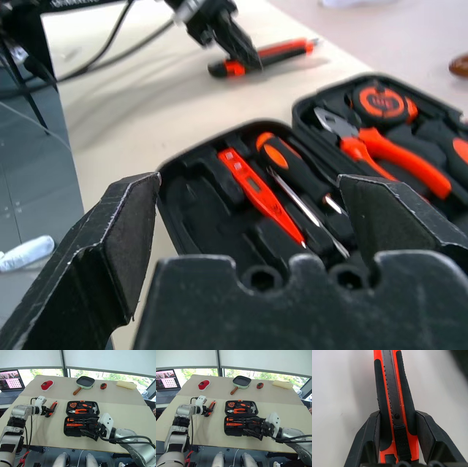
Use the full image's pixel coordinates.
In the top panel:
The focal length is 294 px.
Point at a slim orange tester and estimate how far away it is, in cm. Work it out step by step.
Position in the image: (259, 193)
Edge pixels: (253, 204), (271, 190)
Size in the image = sqrt((271 - 253)^2 + (204 - 190)^2) = 23 px
Physical size: about 1.8 cm
Depth = focal length * physical size / size in the image = 294 * 1.8 / 23 = 23.0 cm
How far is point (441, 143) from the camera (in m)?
0.26
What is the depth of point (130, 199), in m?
0.07
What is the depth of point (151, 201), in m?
0.09
